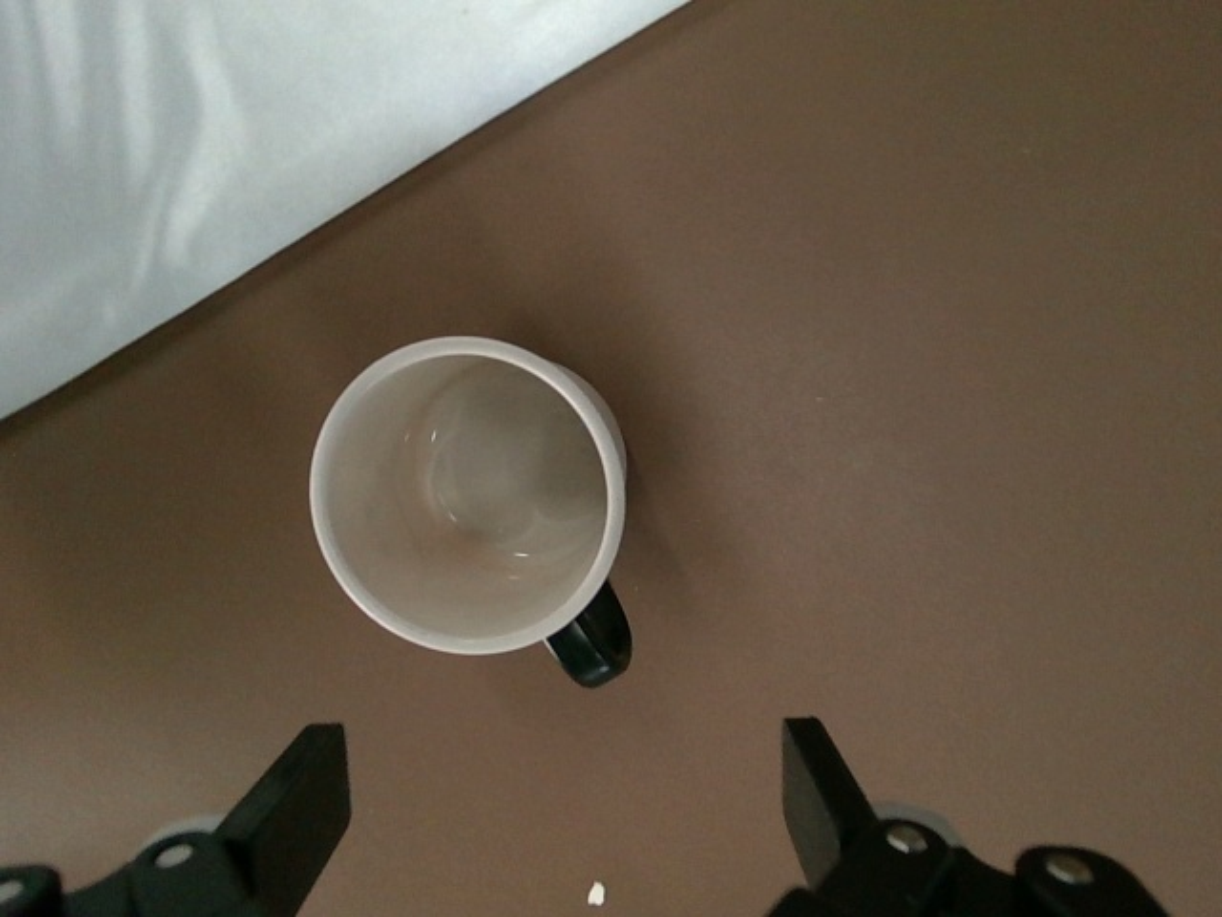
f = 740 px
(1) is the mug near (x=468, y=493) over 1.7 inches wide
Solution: yep
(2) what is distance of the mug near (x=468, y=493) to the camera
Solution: approx. 303 millimetres
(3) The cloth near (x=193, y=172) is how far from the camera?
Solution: approx. 296 millimetres
